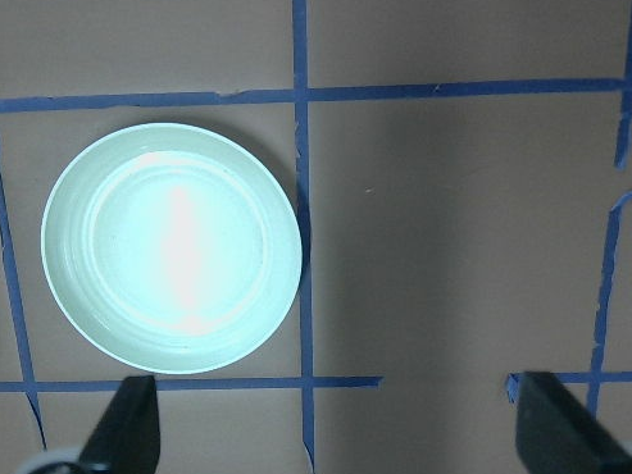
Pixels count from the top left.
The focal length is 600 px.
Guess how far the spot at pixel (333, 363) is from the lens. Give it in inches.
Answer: Roughly 19.8 inches.
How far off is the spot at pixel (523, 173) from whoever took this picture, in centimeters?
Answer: Its depth is about 46.1 centimeters.
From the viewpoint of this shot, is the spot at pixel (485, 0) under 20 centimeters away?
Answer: no
